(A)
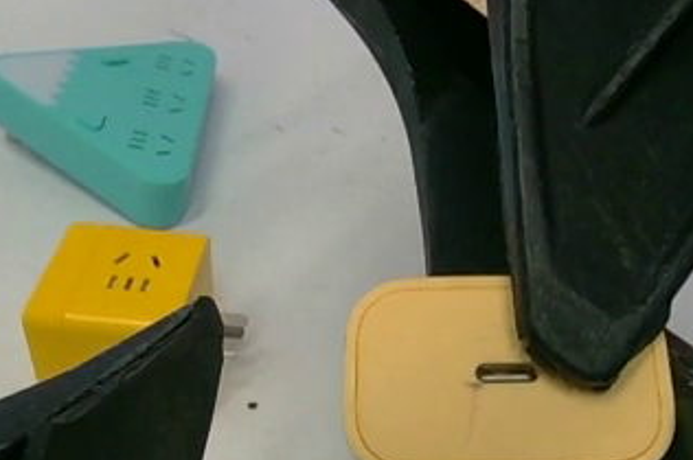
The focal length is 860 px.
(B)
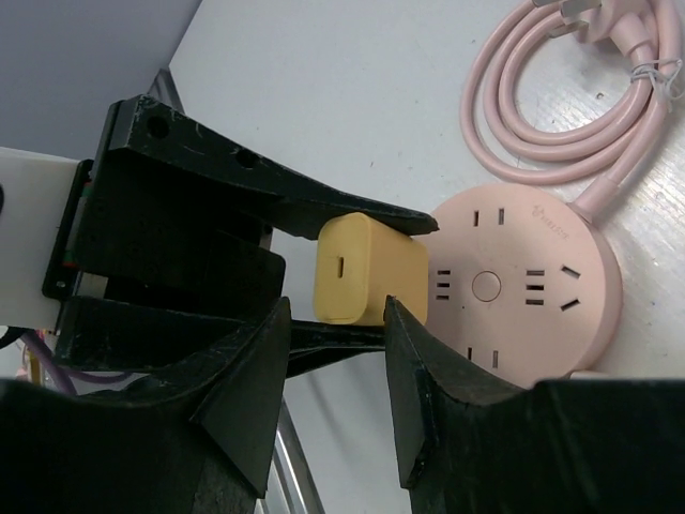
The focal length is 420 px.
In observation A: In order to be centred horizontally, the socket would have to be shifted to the right.
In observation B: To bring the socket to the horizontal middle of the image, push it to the left.
